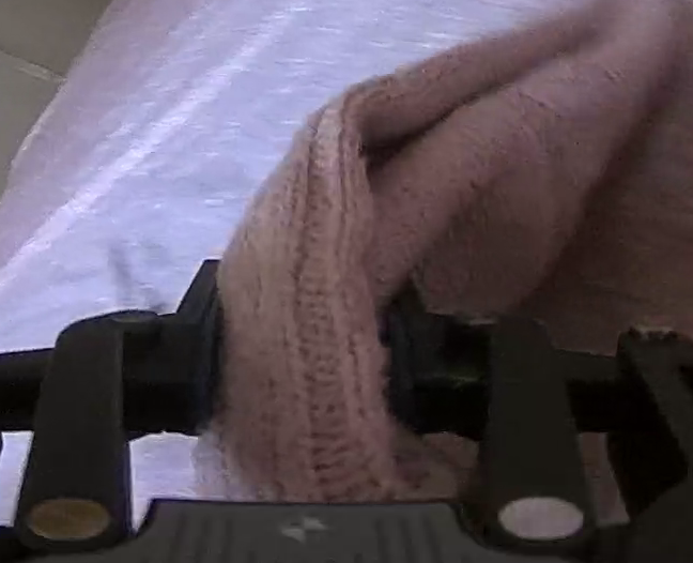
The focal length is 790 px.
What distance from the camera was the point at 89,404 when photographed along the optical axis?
7.9 centimetres

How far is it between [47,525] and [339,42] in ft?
1.38

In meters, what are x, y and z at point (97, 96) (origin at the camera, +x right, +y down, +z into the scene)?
(-0.318, -0.228, 0.959)

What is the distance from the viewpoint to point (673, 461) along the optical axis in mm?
72

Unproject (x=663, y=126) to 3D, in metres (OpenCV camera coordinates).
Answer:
(0.095, -0.042, 0.221)

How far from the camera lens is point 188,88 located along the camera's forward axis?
2.130 feet

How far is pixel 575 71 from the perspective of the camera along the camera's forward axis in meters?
0.17

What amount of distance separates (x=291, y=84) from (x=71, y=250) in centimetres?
28.8

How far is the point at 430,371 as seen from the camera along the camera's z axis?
101 mm

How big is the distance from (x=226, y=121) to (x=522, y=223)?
39.4 centimetres

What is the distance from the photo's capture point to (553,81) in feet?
0.55

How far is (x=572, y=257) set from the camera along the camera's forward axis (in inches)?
8.92

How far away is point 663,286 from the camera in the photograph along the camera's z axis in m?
0.20

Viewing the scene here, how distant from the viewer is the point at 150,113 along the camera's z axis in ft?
2.30

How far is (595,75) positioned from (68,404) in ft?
0.47

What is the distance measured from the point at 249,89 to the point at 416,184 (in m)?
0.41

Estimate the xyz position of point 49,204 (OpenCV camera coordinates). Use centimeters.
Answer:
(-31.9, -7.4, 81.4)
